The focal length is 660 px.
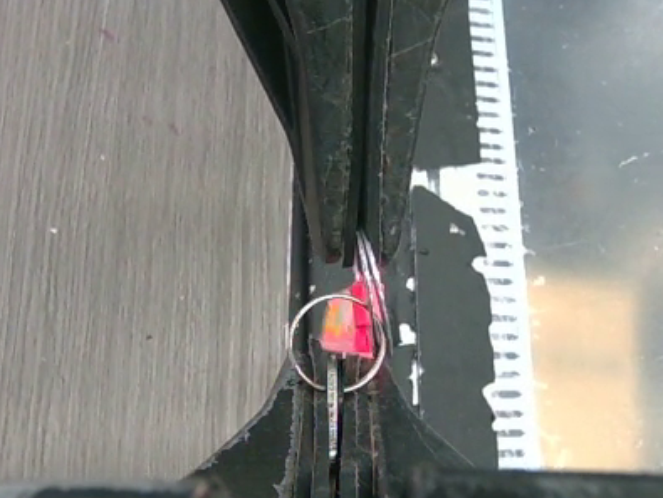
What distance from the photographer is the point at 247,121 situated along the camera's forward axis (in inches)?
15.51

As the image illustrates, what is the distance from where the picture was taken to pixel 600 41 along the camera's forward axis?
0.447 metres

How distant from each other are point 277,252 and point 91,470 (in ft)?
0.483

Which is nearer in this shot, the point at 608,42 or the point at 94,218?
the point at 94,218

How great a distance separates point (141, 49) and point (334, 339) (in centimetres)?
32.8

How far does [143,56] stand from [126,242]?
0.381 ft

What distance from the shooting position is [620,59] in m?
0.444

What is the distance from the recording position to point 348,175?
0.378 ft

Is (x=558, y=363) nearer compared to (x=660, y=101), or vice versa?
(x=558, y=363)

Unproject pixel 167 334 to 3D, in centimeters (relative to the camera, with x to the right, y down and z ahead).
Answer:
(-8.6, 4.5, 34.7)

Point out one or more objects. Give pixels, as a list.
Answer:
- thin silver wire ring [296, 342]

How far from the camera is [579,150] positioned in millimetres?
417

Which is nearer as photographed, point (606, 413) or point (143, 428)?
point (143, 428)

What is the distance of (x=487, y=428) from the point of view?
0.351 metres

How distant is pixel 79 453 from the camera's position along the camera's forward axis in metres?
0.323

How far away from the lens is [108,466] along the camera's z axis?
32.3 centimetres

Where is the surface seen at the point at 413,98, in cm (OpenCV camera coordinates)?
(1.4, -2.5, 10.9)

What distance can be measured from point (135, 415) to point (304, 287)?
0.111 metres
